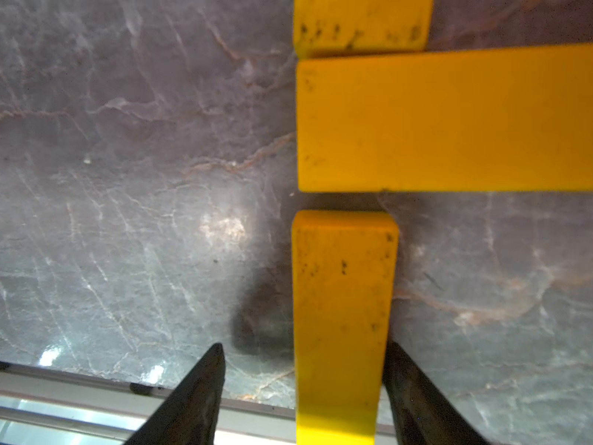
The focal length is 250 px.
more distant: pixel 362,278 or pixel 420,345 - Pixel 420,345.
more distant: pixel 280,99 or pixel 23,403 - Pixel 23,403.
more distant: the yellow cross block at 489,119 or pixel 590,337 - Pixel 590,337.
